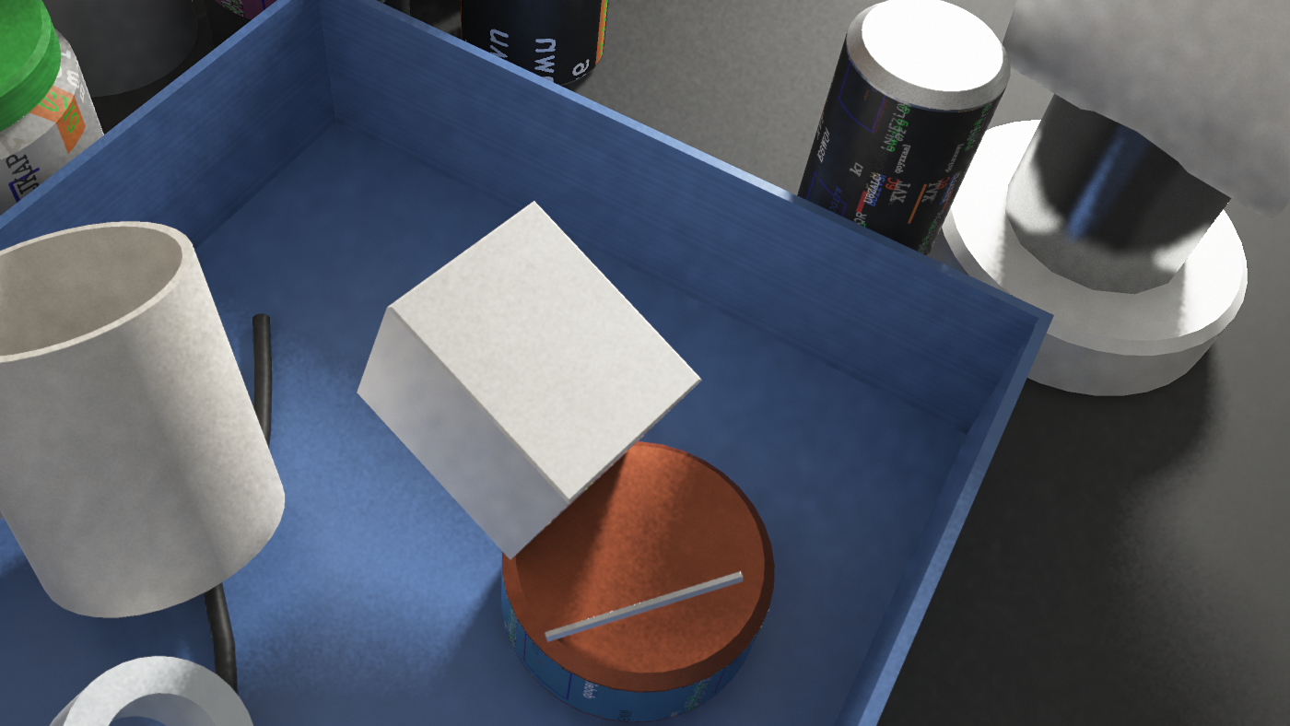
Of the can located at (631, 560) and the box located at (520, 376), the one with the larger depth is the can.
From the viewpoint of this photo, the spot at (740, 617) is 35.2 cm away.
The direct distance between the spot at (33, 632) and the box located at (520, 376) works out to 18.3 cm.
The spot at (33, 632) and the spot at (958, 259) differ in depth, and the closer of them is the spot at (33, 632).
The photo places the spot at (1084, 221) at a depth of 43.0 cm.
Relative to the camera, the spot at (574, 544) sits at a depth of 36.0 cm.
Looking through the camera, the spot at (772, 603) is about 39.4 cm away.
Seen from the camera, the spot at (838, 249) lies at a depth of 40.9 cm.
